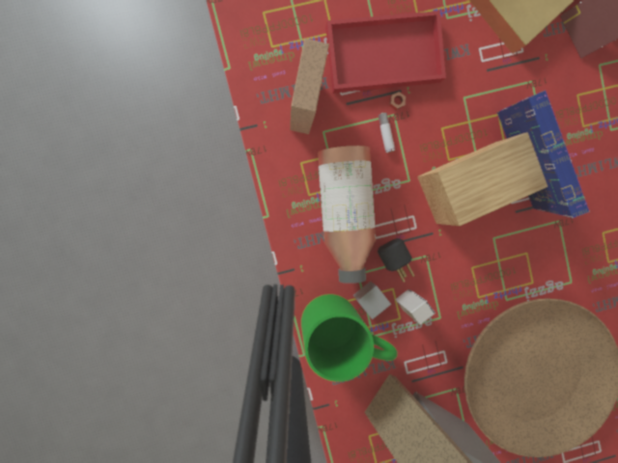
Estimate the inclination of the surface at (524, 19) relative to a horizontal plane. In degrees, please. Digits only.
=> 0
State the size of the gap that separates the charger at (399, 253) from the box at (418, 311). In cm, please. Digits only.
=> 2
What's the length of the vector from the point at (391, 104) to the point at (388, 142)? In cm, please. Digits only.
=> 4
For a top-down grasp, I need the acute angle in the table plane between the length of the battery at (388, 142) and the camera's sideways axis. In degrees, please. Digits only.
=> 76
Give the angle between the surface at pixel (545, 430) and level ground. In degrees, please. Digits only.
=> 22
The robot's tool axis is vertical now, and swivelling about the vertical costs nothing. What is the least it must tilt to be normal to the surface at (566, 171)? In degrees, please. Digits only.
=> 14
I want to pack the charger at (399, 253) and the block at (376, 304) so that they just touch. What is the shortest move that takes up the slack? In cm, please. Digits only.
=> 2
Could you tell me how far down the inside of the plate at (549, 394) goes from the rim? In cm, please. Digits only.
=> 2
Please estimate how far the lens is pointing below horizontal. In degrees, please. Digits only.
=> 85
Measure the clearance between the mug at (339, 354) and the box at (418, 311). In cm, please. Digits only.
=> 4
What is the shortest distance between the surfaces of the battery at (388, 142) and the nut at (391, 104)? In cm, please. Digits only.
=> 1
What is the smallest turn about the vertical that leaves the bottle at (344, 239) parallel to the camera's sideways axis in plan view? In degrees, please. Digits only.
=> 86
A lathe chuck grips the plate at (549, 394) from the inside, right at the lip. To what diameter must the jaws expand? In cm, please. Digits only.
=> 19
